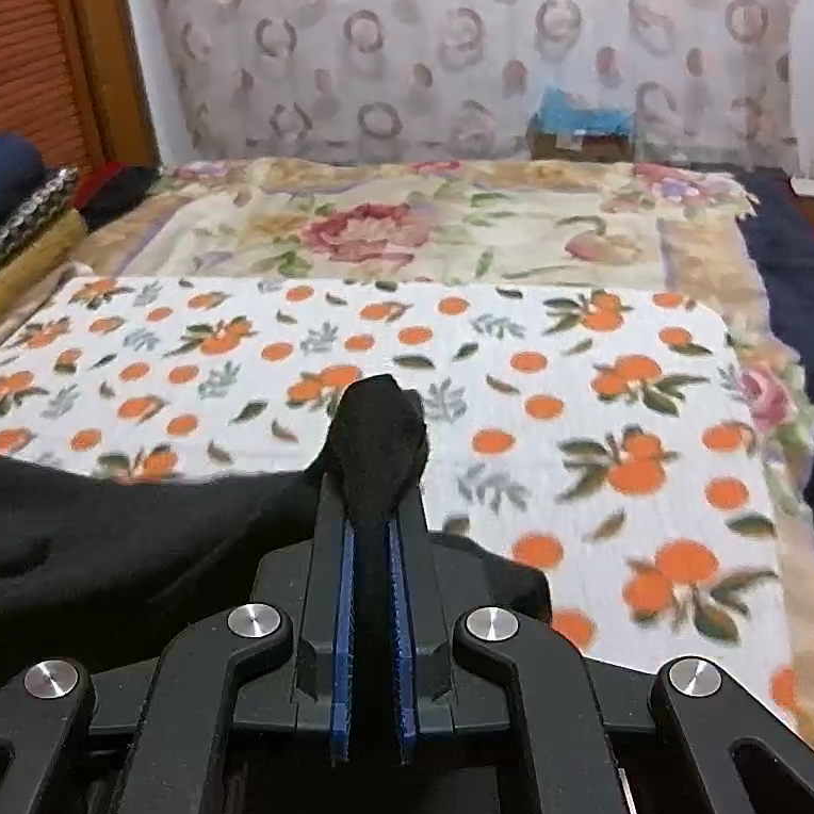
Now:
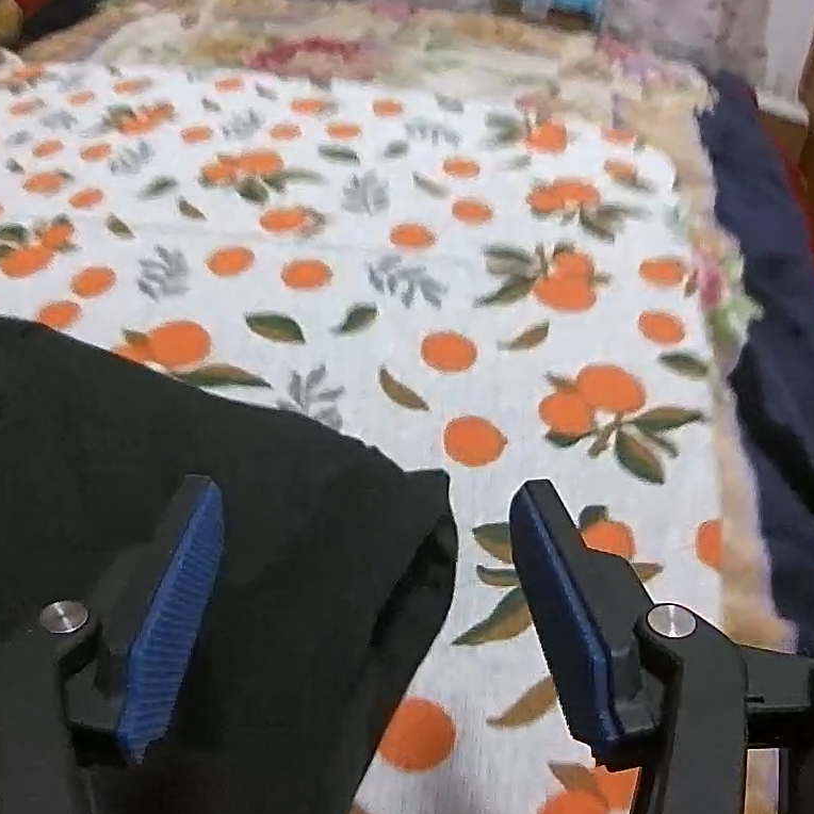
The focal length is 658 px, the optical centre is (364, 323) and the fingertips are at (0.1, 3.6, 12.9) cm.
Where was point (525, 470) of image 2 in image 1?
[615, 651]
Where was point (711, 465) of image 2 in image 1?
[781, 616]
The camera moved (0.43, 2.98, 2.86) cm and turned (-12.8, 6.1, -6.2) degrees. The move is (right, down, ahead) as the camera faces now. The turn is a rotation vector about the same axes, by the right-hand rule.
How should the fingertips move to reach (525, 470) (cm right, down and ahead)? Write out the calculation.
Match in image 1: (615, 651)
Lens distortion: too large to triangulate
Estimated depth: about 20.5 cm
Right of the camera: about 5.2 cm
Down from the camera: about 4.8 cm
From the fingertips = (right, down, depth) - fingertips = (5.2, 4.8, 20.5) - (0.1, 3.6, 12.9) = (5.1, 1.2, 7.6) cm
Between the fingers? no
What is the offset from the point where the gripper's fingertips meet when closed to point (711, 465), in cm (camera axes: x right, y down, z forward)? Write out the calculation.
Match in image 1: (781, 616)
Lens distortion: too large to triangulate
Estimated depth: about 20.2 cm
Right of the camera: about 12.0 cm
Down from the camera: about 4.9 cm
From the fingertips = (right, down, depth) - fingertips = (12.0, 4.9, 20.2) - (0.1, 3.6, 12.9) = (11.9, 1.3, 7.3) cm
Between the fingers? no
